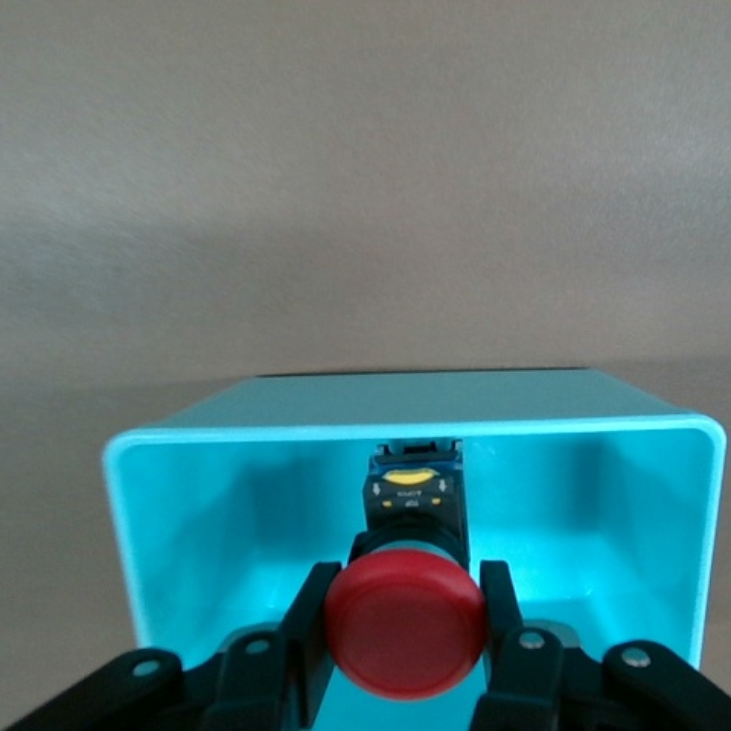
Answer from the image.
How wide is the red button seen at <404, 609> where the fingers would close on it (centimeters)?
Answer:
3.6
I'd like the distance from the camera to the red button seen at <404, 609>. In centimeters, please.
Answer:
12.9
I want to know how far the yellow button seen at <407, 478> is from the camera. In centimeters, please.
Answer:
16.2
